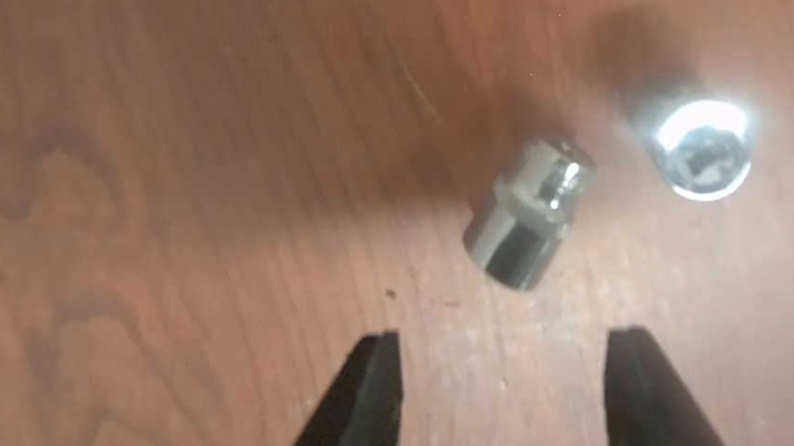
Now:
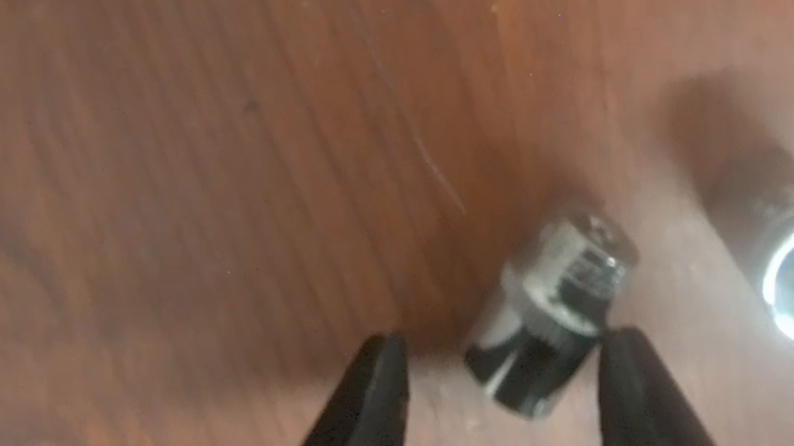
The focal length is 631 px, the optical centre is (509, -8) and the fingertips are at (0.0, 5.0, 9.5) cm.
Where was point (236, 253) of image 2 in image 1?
[259, 154]
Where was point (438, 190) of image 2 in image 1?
[417, 102]
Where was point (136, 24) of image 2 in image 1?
out of view
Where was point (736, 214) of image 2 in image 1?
[651, 119]
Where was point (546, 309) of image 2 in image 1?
[531, 205]
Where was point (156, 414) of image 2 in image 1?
[192, 289]
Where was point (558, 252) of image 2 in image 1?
[538, 165]
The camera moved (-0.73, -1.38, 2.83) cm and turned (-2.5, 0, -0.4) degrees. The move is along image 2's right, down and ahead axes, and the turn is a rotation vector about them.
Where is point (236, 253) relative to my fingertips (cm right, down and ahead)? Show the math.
Match in image 1: (259, 154)
Lens distortion: small
Corrected for the turn = (259, 154) rotated by (2.5, 0, 0.4) degrees = (261, 123)
Shift in y = 123 - 253 = -130 px
Pixels from centre = 123 - (-8) = 131 px
Depth = (focal length · move down - pixels from centre · move ahead) / shift = (631 · (-1.38) - 131 · 2.83) / (-130) = (-870.78 - 370.73) / (-130) = -1241.51 / (-130) = 9.6 cm
Right of the camera ≈ -4.1 cm
Down from the camera ≈ 3.7 cm
From the fingertips = (right, down, depth) - fingertips = (-4.1, 3.7, 9.6) - (0.0, 5.0, 9.5) = (-4.1, -1.3, 0.1) cm
If I closed now, would that point be between the fingertips? maybe
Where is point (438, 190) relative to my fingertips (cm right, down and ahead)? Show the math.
Match in image 1: (417, 102)
Lens distortion: small
Corrected for the turn = (417, 102) rotated by (2.5, 0, 0.4) degrees = (417, 73)
Shift in y = 73 - 190 = -117 px
Pixels from centre = 73 - (-8) = 81 px
Depth = (focal length · move down - pixels from centre · move ahead) / shift = (631 · (-1.38) - 81 · 2.83) / (-117) = (-870.78 - 229.23) / (-117) = -1100.01 / (-117) = 9.4 cm
Right of the camera ≈ -1.1 cm
Down from the camera ≈ 2.7 cm
From the fingertips = (right, down, depth) - fingertips = (-1.1, 2.7, 9.4) - (0.0, 5.0, 9.5) = (-1.1, -2.3, -0.1) cm
If I closed now, would that point be between the fingertips? no
